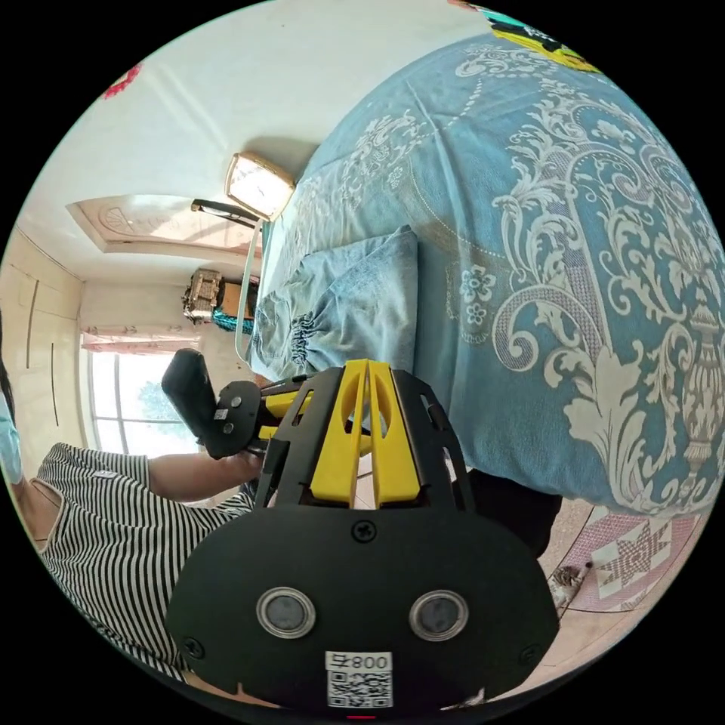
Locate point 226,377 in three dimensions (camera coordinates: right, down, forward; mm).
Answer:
(-2439, 174, 3256)

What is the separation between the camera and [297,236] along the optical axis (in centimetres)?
74.1

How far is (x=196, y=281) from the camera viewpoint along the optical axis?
82.59 inches

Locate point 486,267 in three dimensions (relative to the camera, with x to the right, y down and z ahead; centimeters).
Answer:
(13.2, -10.8, 19.1)

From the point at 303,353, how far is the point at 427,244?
13.23 inches

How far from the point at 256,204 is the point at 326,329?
1301 mm

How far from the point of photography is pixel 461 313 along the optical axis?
0.688 ft

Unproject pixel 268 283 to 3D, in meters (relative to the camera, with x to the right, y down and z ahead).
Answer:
(-0.537, -0.470, 1.055)

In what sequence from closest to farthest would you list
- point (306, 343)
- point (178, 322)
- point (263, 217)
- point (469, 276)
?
point (469, 276)
point (306, 343)
point (263, 217)
point (178, 322)

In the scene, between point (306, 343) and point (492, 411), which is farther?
point (306, 343)

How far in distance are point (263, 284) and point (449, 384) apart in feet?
4.363

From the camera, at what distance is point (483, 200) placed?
183 millimetres

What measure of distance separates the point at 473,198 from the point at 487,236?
0.063 metres

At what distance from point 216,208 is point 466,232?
1.837 m

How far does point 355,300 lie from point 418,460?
12.23 inches

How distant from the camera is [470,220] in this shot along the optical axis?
20.1 centimetres

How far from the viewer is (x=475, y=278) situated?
0.651ft

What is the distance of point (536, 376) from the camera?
0.150 m

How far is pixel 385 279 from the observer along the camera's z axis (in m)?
0.274

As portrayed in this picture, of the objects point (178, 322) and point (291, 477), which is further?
point (178, 322)

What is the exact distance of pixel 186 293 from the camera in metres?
2.265

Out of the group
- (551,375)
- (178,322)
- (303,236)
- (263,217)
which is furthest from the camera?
(178,322)

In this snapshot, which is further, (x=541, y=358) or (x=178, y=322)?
(x=178, y=322)
